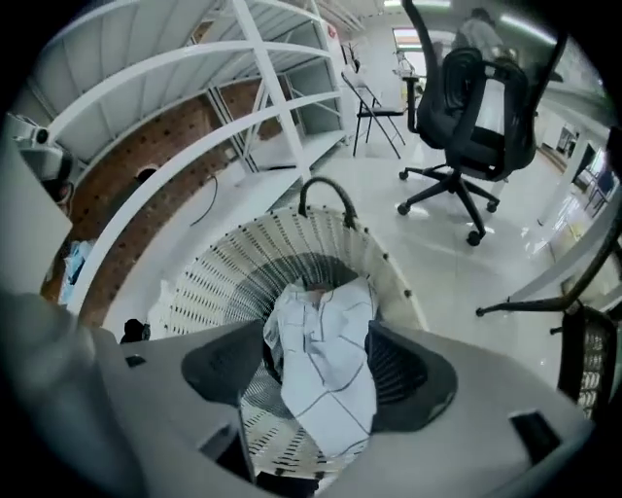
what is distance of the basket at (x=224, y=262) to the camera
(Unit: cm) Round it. The depth is 33 centimetres.
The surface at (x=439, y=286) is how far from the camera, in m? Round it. It's 0.45 metres away.
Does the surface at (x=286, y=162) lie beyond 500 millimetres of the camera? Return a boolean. true
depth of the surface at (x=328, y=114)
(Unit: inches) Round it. It's 51 inches away.
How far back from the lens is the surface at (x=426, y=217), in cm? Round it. The camera is 64 centimetres from the surface at (x=426, y=217).
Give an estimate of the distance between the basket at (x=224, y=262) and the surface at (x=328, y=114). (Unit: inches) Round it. Around 73 inches, point to point.
